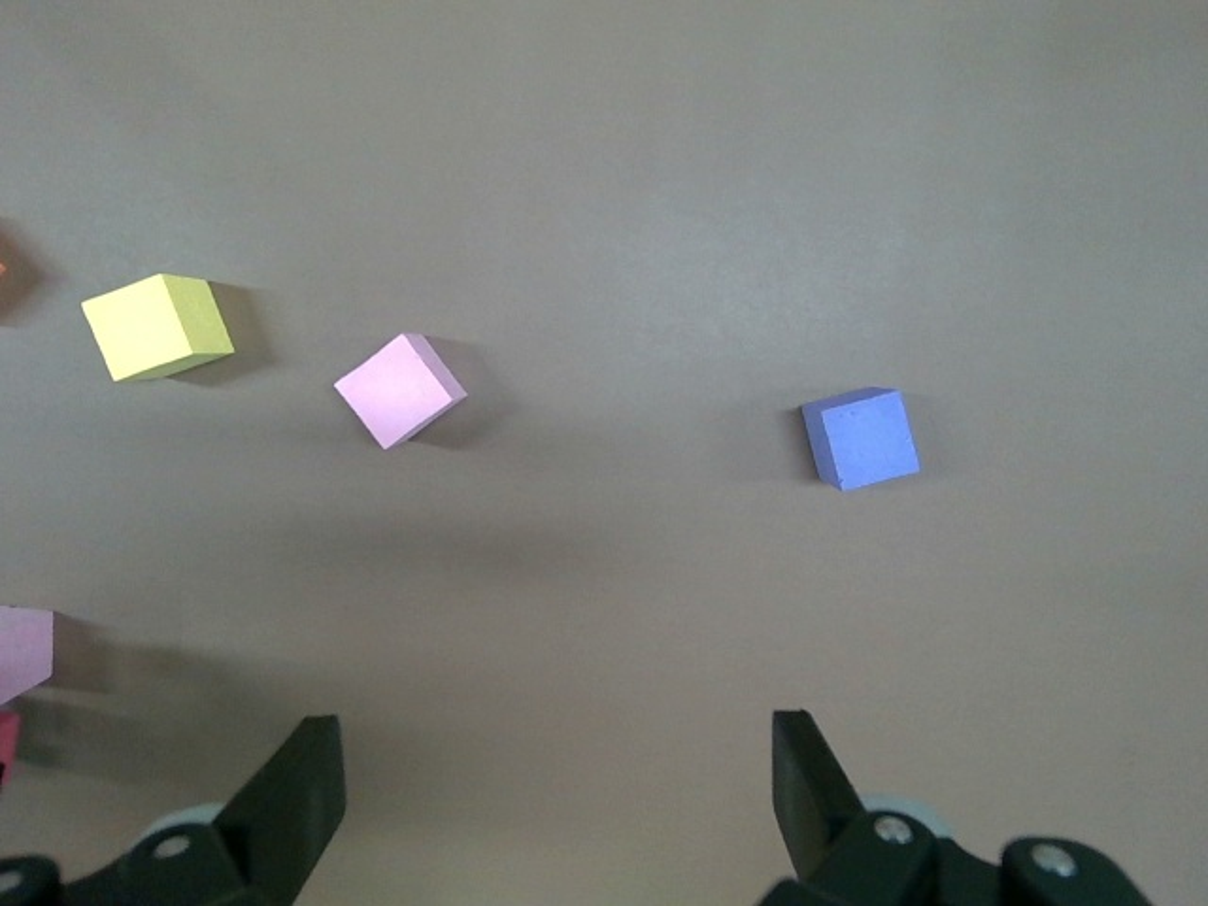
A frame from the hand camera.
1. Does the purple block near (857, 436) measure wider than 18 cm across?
nope
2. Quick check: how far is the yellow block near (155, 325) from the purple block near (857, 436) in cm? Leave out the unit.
50.5
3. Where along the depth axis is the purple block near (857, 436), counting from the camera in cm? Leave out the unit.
52.1
